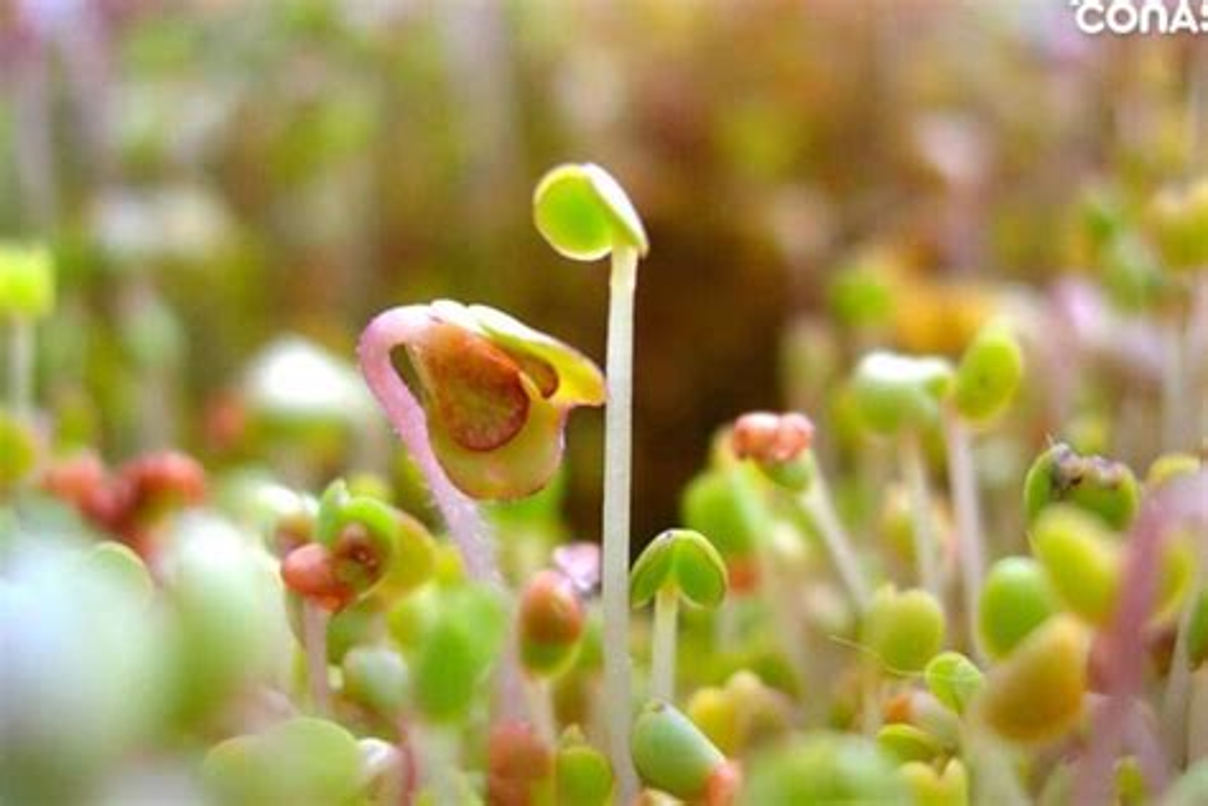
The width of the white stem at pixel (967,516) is 0.1 centimetres.
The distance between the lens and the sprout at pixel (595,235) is 13.4 centimetres.
